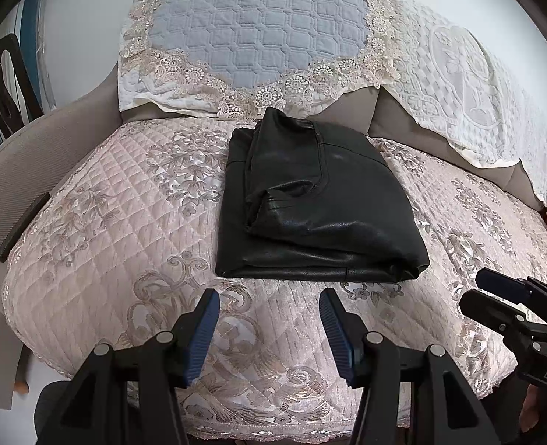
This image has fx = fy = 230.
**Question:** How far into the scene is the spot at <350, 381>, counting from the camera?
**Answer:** 6.9 centimeters

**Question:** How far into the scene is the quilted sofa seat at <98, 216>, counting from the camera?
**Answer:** 22.7 centimeters

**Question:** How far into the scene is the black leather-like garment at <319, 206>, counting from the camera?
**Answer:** 18.5 centimeters

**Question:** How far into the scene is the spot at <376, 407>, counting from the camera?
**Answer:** 4.6 centimeters

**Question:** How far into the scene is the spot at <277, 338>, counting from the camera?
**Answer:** 16.7 centimeters

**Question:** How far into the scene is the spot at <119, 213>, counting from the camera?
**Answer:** 23.6 centimeters

